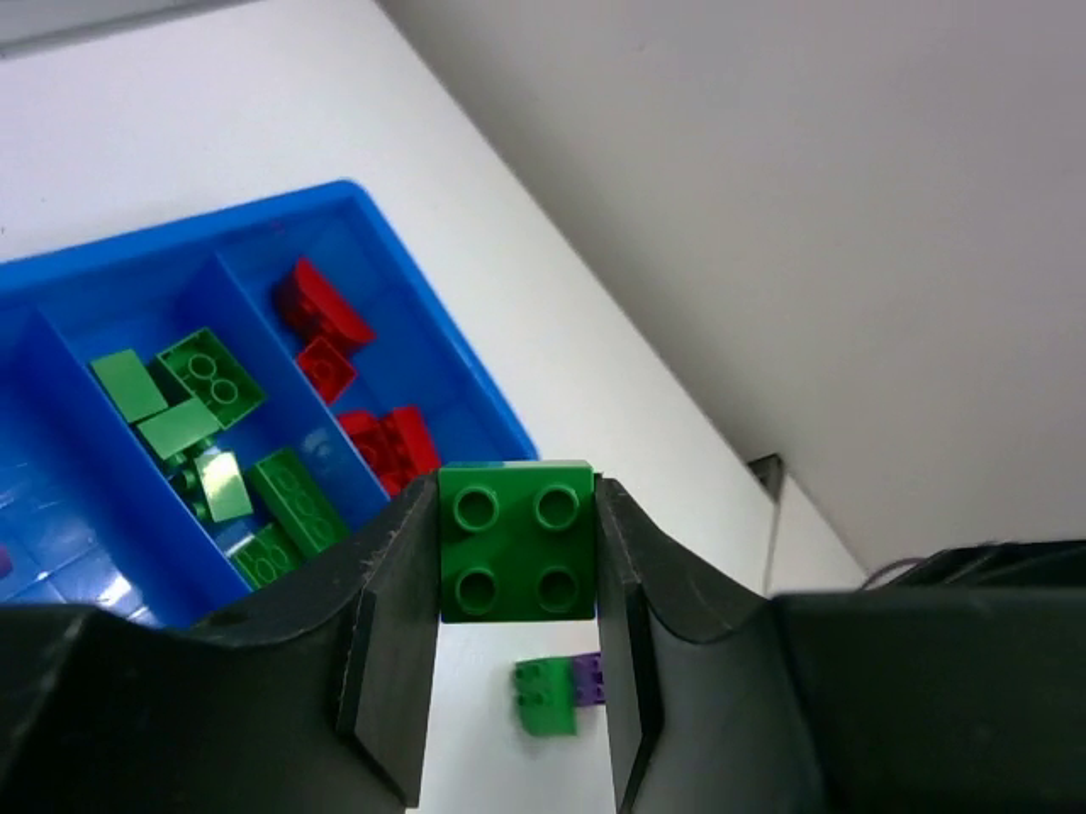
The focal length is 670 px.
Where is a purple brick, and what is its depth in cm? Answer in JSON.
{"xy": [586, 665], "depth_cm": 41.7}
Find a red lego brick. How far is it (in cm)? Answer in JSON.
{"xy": [326, 368], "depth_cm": 38.5}
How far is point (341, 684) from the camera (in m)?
0.071
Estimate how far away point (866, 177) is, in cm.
59.2
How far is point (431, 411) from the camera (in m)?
0.409
